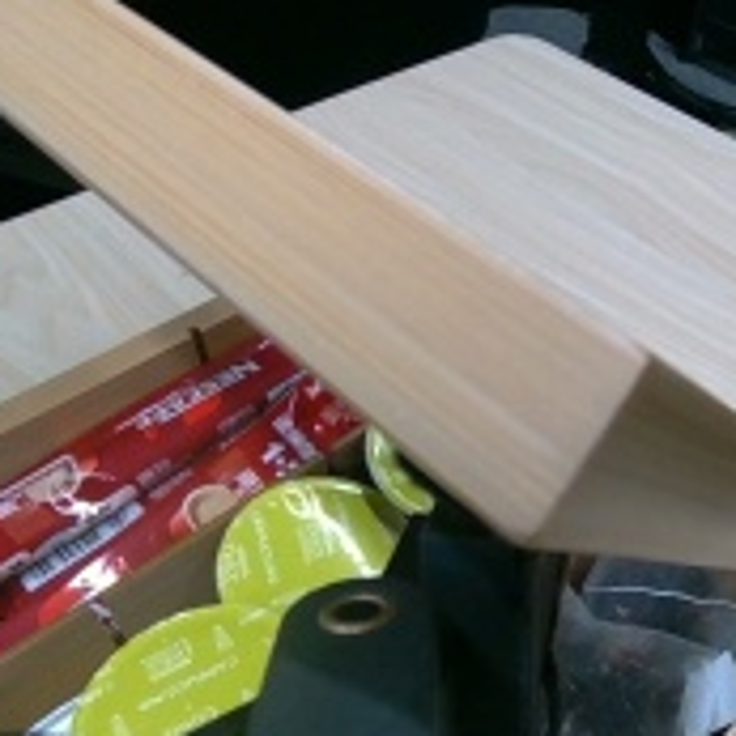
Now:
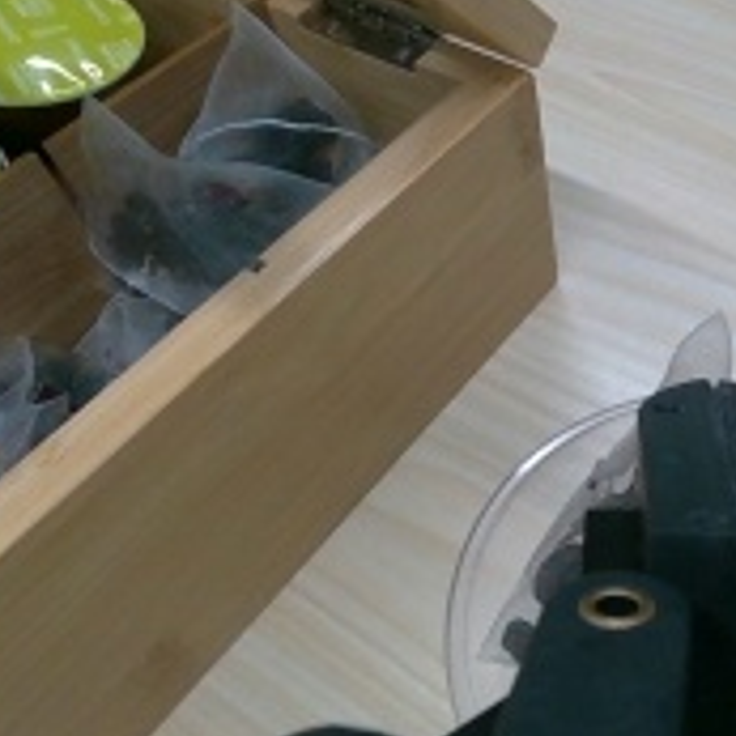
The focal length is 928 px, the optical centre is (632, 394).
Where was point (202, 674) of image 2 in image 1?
out of view
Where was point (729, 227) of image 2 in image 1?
out of view
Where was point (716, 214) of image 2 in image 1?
out of view
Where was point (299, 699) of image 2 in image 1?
out of view
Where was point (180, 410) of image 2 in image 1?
out of view
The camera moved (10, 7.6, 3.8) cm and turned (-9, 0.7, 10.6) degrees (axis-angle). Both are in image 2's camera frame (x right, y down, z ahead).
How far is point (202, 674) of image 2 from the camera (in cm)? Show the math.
In image 1: out of view, so can't triangulate
Depth by eye ~ 21.1 cm
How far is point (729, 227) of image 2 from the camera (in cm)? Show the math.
In image 1: out of view, so can't triangulate
Depth by eye ~ 29.5 cm
